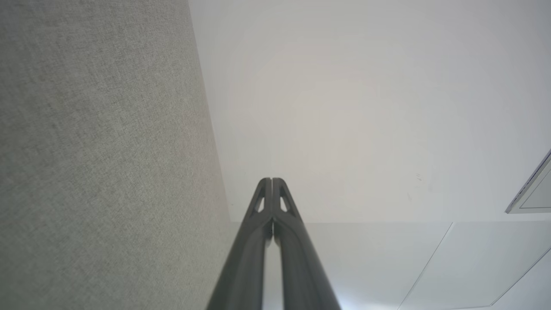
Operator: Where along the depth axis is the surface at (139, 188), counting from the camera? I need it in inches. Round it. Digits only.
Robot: 8
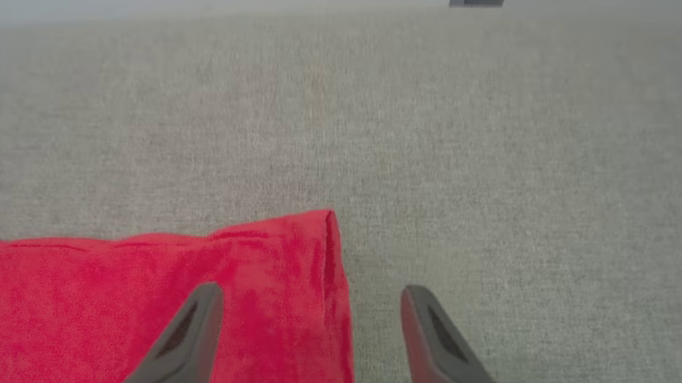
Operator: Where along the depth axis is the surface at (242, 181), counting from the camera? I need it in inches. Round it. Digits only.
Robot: 8
